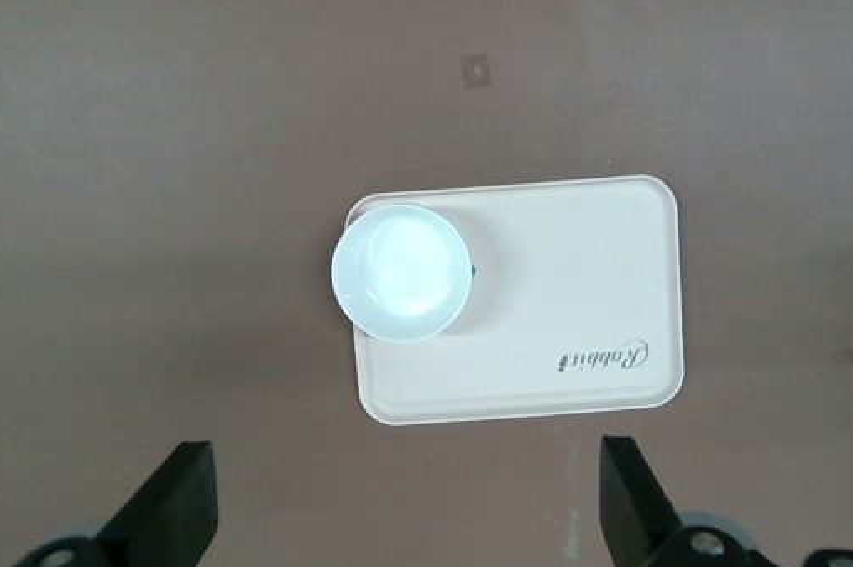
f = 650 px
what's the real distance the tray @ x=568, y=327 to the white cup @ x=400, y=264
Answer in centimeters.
distance from the tray @ x=568, y=327 to the white cup @ x=400, y=264 is roughly 16.9 centimeters

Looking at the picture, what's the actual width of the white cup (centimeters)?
The true width of the white cup is 12.1 centimeters.

